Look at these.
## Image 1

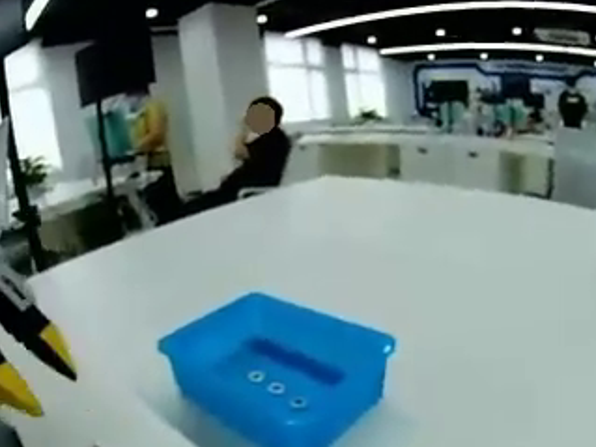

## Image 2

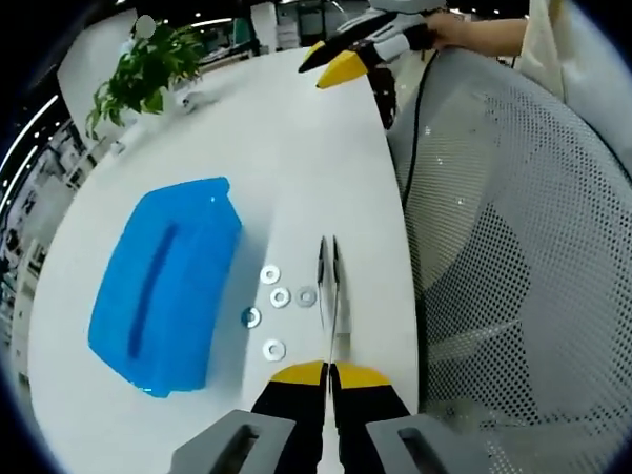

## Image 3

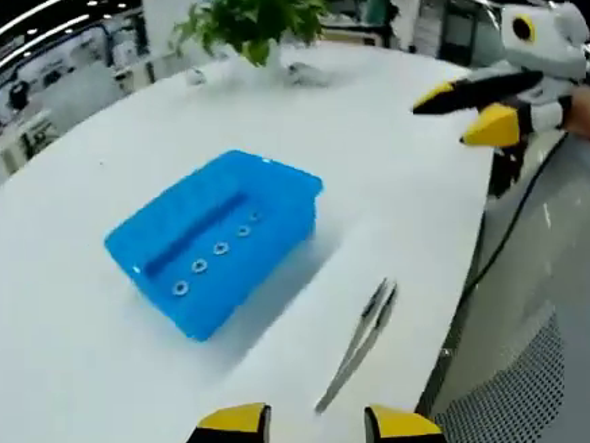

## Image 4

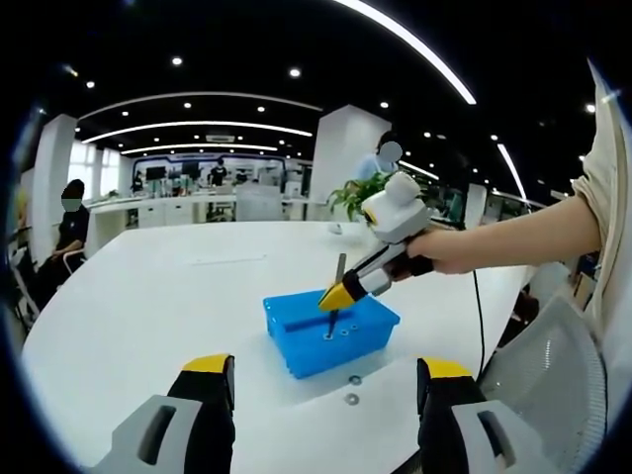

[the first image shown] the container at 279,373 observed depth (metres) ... 0.341
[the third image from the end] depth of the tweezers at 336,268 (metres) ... 0.168
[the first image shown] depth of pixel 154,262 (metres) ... 0.686
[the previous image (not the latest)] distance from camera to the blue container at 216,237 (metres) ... 0.274
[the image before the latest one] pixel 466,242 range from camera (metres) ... 0.260
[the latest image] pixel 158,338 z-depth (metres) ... 0.219
